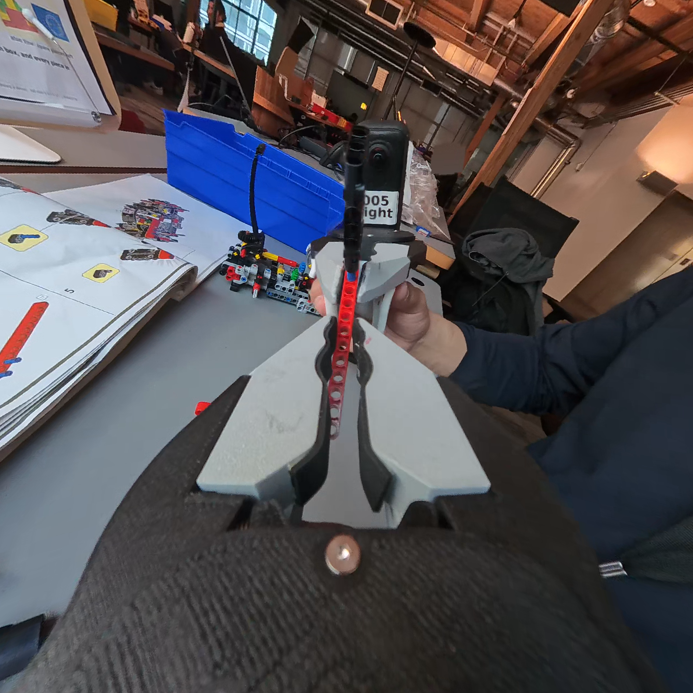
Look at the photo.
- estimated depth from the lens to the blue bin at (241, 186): 18.9 inches
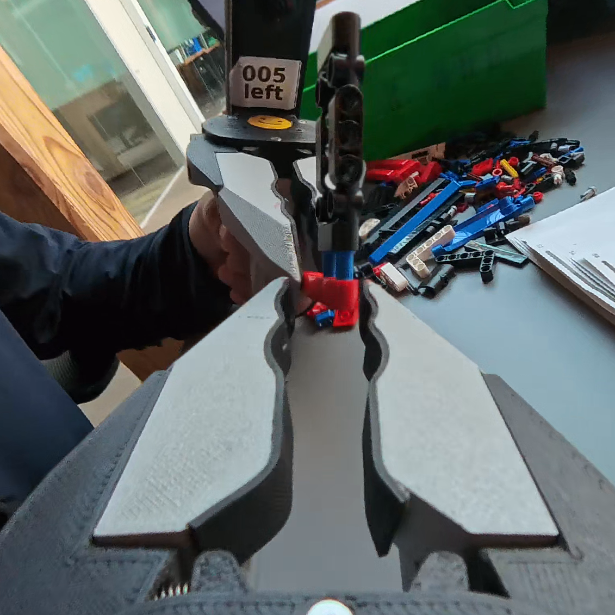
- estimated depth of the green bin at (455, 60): 15.7 inches
